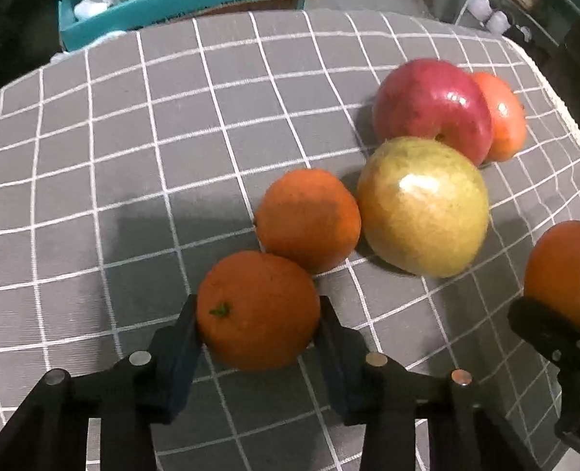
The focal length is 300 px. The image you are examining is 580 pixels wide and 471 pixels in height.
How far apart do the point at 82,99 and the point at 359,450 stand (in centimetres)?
26.4

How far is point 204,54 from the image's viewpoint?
0.166m

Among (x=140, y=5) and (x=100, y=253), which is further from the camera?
(x=140, y=5)

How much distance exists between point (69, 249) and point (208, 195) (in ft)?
0.265

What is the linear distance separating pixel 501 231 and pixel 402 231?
128 millimetres

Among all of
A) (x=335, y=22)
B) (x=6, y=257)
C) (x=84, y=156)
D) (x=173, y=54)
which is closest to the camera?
(x=6, y=257)

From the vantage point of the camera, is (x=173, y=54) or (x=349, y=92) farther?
(x=349, y=92)

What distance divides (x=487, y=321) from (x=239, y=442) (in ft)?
0.520

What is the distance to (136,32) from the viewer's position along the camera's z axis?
0.495 feet

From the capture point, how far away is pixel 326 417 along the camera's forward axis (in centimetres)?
12.3

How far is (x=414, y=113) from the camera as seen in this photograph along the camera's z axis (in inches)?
5.10

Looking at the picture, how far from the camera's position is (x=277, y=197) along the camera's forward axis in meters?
0.121

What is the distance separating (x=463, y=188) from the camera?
0.105 m

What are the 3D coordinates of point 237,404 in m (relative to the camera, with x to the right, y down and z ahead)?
(-0.022, 0.079, 0.120)

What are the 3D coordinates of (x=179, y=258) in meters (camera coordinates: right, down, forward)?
(-0.054, 0.011, 0.138)

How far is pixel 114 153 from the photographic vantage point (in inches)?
5.71

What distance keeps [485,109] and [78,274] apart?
23.2 centimetres

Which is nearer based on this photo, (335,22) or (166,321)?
(166,321)

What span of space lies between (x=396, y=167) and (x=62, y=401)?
0.133 meters

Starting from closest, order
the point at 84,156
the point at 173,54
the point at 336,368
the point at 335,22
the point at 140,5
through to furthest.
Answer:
the point at 336,368, the point at 84,156, the point at 173,54, the point at 335,22, the point at 140,5

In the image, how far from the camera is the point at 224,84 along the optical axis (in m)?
0.169

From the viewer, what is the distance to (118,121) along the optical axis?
0.492ft

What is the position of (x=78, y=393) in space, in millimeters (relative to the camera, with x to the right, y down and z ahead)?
(-55, 44, 56)
